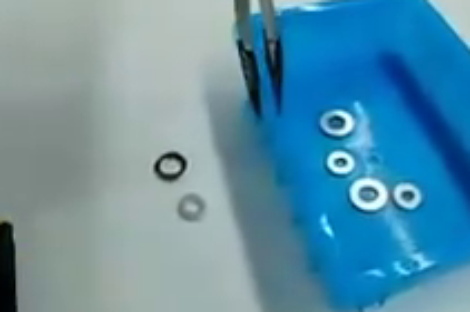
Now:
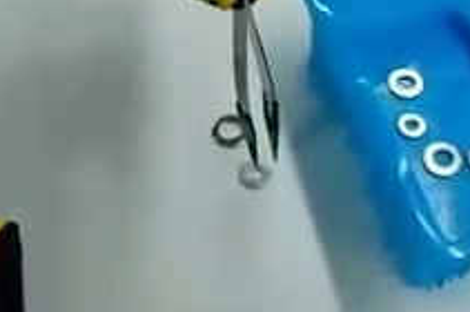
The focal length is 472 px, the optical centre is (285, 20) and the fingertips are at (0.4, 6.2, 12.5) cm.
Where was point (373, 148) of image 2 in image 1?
[302, 184]
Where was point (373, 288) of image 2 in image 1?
out of view
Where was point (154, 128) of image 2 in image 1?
[104, 161]
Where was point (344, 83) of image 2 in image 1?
[277, 123]
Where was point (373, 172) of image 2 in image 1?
[301, 207]
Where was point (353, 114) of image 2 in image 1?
[285, 152]
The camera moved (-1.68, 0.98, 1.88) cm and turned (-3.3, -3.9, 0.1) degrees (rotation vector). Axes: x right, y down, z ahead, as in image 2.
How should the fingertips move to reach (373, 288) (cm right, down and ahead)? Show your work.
In image 1: out of view, so can't triangulate
Depth by eye ≈ 17.1 cm
Right of the camera ≈ 3.7 cm
Down from the camera ≈ 11.1 cm
Offset = (right, down, depth) − fingertips = (3.7, 11.1, 17.1) − (0.4, 6.2, 12.5) = (3.3, 4.9, 4.6) cm
Between the fingers? no
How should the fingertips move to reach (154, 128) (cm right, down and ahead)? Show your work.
In image 1: (104, 161)
Lens distortion: too large to triangulate
Depth by eye ≈ 23.7 cm
Right of the camera ≈ -6.9 cm
Down from the camera ≈ 5.7 cm
Offset = (right, down, depth) − fingertips = (-6.9, 5.7, 23.7) − (0.4, 6.2, 12.5) = (-7.3, -0.5, 11.2) cm
Between the fingers? no
